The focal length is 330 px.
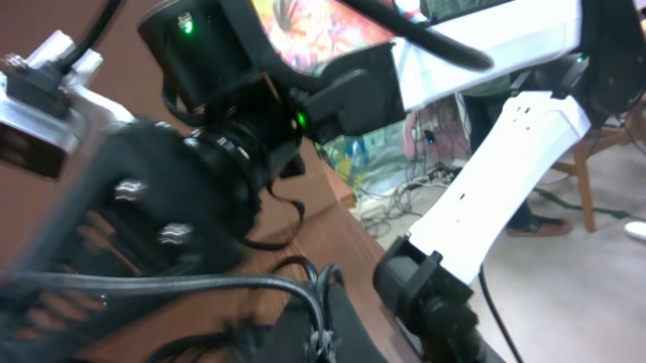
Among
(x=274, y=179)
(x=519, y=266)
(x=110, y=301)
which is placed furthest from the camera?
(x=519, y=266)

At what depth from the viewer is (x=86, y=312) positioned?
100mm

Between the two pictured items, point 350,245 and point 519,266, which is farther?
point 519,266

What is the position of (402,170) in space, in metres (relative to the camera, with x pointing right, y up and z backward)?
(0.628, 0.092, -2.615)

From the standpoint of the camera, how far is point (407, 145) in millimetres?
2558

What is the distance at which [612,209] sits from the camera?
1.627 metres

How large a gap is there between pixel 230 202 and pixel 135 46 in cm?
70.0

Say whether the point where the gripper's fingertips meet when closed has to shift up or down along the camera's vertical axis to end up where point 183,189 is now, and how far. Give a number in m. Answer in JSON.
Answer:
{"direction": "up", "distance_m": 0.031}

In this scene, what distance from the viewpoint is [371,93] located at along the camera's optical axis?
0.736 feet

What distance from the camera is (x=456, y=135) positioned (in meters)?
2.439

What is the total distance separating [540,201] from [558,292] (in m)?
0.705

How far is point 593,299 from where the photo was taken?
4.137 ft

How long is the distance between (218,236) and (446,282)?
0.248m

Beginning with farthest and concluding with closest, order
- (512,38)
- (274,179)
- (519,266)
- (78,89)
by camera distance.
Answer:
(519,266), (512,38), (274,179), (78,89)

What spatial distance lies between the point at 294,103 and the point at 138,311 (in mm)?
156

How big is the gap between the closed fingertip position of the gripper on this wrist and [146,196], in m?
0.070

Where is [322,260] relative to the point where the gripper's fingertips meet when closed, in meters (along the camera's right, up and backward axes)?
(-0.001, -0.126, -0.571)

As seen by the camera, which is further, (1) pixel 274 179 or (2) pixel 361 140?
(2) pixel 361 140

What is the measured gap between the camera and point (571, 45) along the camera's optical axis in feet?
0.919

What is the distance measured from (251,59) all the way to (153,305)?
164 mm

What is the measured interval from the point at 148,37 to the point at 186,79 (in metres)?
0.031

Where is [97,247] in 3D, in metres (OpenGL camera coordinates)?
(-0.076, -0.022, -0.109)

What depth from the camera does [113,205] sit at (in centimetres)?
11.1

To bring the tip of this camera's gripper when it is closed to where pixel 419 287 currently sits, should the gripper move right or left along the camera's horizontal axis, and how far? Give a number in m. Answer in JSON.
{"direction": "right", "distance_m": 0.087}

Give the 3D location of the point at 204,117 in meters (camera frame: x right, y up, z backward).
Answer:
(-0.080, 0.044, -0.219)

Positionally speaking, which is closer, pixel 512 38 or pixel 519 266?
pixel 512 38

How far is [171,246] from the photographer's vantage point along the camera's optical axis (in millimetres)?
117
